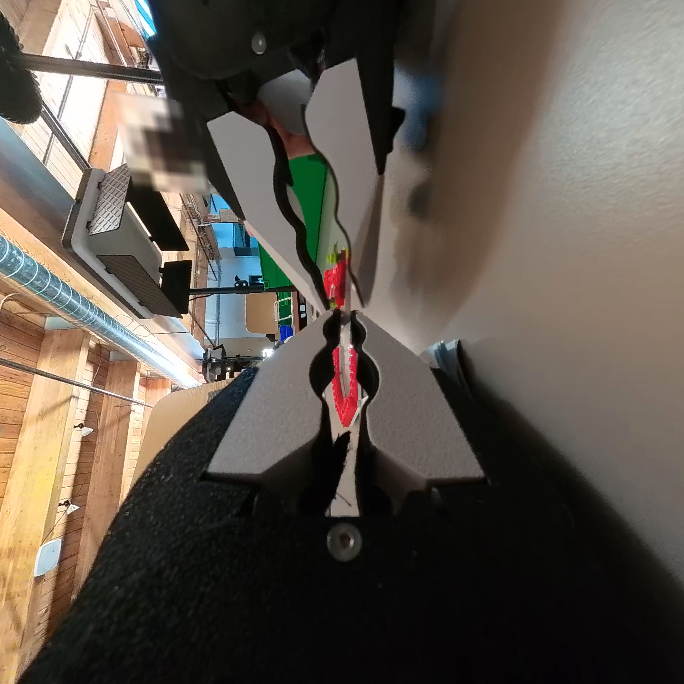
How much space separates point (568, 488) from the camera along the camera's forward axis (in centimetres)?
7.1

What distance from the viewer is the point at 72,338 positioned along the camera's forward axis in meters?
3.220

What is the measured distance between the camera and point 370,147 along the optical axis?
12.1 cm

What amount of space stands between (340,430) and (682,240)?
0.363 m

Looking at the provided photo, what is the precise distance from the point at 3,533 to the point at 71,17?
20.262 ft

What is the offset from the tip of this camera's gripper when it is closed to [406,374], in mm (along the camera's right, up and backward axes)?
(21, -26, 59)

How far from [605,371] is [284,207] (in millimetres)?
134

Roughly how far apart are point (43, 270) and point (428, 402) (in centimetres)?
318.5

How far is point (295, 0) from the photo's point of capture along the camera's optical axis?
0.102 m

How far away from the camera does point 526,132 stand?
7.9cm

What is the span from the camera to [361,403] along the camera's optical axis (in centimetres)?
27.6

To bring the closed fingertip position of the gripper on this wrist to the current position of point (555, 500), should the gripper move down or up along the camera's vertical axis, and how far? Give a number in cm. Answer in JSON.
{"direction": "down", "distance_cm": 4.8}

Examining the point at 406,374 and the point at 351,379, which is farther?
the point at 351,379

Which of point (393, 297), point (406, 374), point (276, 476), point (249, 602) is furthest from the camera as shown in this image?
point (393, 297)

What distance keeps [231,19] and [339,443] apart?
325mm

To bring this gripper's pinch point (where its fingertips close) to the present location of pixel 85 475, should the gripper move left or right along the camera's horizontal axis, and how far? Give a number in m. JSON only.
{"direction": "left", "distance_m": 3.300}

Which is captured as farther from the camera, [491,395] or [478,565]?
[491,395]

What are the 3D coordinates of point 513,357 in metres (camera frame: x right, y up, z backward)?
(0.052, -0.005, -0.087)

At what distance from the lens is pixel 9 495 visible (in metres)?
2.642

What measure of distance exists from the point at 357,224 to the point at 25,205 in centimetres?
328.9

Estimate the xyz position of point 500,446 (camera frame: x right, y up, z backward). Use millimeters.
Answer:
(39, -26, -71)

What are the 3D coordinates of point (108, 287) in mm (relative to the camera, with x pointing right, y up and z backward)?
(-483, 113, -594)

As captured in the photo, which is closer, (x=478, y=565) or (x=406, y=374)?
(x=478, y=565)

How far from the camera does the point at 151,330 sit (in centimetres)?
435.2

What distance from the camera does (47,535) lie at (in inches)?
104.78

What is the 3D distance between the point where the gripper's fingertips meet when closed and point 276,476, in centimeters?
10.0

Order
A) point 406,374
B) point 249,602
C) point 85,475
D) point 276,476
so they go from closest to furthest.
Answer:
point 249,602
point 276,476
point 406,374
point 85,475
